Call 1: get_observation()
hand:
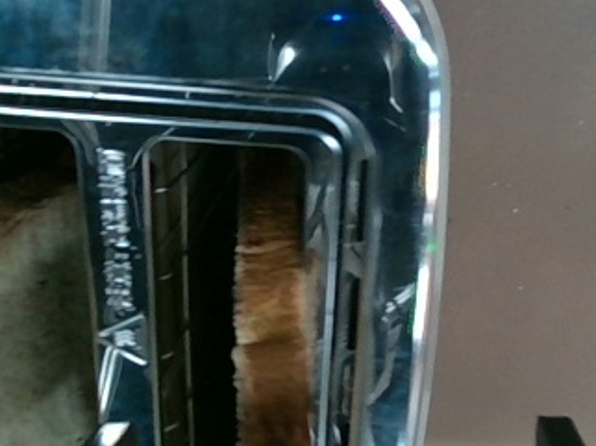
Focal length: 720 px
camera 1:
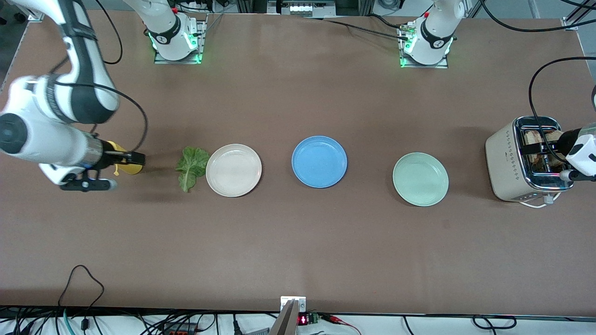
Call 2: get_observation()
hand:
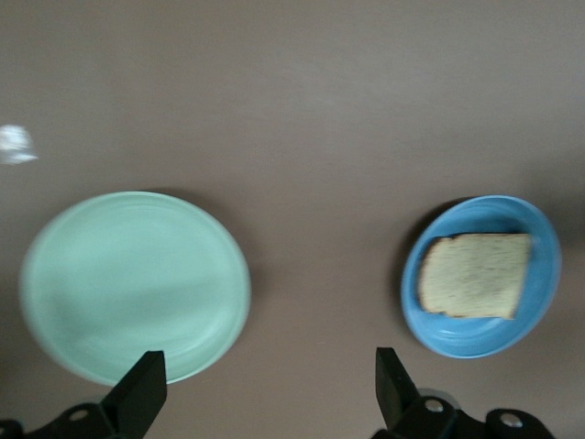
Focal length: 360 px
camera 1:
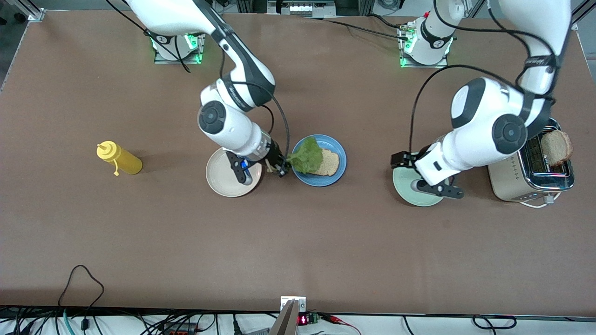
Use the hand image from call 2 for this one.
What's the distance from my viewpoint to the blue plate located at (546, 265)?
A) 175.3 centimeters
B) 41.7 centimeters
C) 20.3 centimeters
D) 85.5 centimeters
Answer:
B) 41.7 centimeters
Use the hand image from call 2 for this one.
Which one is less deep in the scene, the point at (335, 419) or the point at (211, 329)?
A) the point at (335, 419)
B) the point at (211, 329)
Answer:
B) the point at (211, 329)
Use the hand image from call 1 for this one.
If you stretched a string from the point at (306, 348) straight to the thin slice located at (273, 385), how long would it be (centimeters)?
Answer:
1.1 centimeters
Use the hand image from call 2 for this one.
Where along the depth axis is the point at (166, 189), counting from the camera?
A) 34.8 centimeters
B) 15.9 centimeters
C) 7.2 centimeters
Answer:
A) 34.8 centimeters
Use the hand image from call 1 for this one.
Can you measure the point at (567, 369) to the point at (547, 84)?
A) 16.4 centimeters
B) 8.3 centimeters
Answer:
A) 16.4 centimeters
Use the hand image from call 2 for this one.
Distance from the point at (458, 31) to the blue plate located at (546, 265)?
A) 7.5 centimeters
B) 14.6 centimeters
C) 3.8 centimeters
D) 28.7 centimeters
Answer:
D) 28.7 centimeters
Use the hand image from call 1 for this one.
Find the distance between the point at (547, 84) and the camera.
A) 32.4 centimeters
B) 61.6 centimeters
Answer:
A) 32.4 centimeters
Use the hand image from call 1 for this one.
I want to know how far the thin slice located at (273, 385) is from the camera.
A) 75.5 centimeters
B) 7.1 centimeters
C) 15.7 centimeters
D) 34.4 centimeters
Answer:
C) 15.7 centimeters
